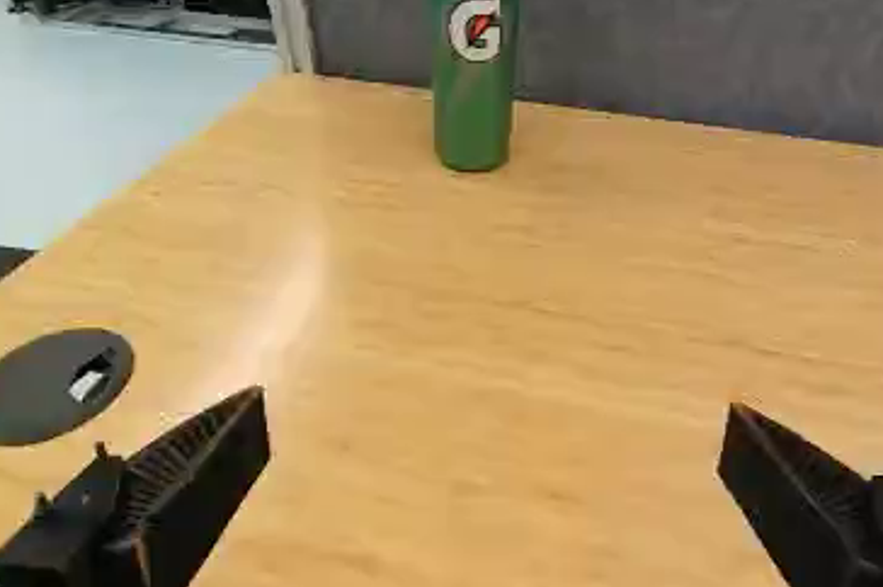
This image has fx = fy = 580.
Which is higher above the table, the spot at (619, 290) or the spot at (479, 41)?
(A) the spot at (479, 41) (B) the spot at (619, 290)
(A) the spot at (479, 41)
